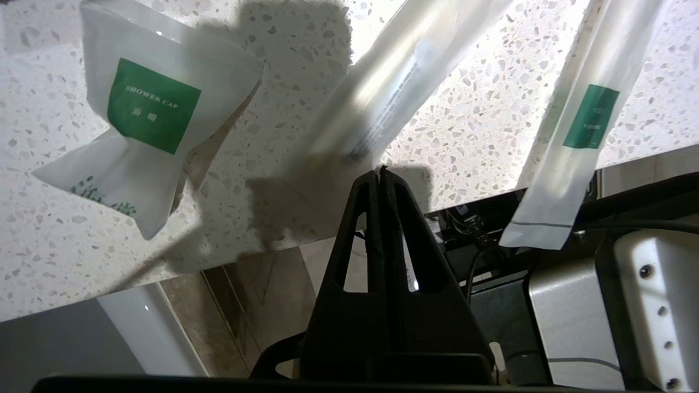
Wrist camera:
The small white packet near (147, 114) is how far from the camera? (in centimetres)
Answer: Roughly 13.0 cm from the viewpoint.
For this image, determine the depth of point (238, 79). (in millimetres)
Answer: The camera is 153 mm from point (238, 79).
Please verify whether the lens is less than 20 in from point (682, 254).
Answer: Yep
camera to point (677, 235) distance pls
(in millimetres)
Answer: Its depth is about 251 mm.
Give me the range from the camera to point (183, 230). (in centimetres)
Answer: The depth is 18.6 cm.
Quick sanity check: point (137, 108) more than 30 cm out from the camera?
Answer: Nope
